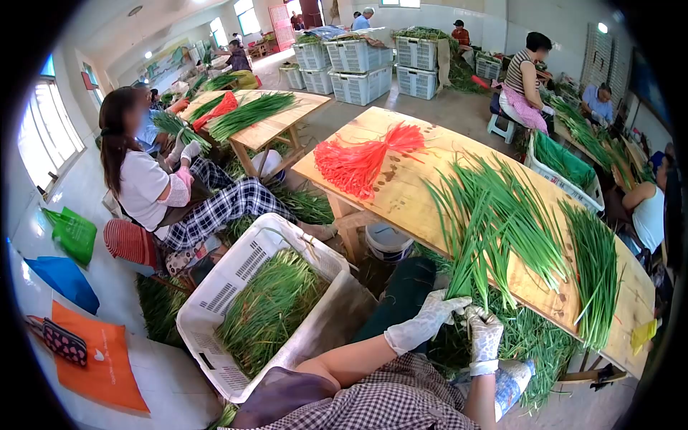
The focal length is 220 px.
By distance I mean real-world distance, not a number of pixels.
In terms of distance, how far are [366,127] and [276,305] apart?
2.766ft

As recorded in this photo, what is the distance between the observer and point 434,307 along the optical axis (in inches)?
14.10

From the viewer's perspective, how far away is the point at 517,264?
15.37 inches

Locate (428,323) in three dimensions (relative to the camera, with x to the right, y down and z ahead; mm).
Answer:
(144, 183, 339)

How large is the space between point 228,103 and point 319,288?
1217 mm

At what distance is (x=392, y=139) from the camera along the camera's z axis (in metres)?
0.64

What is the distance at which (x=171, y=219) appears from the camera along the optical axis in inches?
28.56

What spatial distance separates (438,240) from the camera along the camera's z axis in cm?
45.7

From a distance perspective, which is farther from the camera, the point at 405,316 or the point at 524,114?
the point at 524,114

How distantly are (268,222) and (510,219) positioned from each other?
2.922 feet

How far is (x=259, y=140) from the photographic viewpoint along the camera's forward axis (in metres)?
0.83

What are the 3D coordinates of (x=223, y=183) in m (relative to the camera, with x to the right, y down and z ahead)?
(-0.860, -0.252, 1.344)

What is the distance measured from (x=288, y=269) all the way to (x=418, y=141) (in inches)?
31.20

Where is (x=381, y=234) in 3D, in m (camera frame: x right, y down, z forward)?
(0.187, 0.078, 1.202)

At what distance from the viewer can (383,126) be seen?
2.438 feet

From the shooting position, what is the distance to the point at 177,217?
741 millimetres

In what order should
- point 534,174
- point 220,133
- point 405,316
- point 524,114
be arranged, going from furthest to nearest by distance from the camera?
point 524,114, point 220,133, point 534,174, point 405,316

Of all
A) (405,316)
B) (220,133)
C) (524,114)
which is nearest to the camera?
(405,316)

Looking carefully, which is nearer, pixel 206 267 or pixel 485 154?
pixel 485 154

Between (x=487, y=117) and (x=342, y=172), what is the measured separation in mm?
2649

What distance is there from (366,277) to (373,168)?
0.69 metres

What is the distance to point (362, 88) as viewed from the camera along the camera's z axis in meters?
2.04
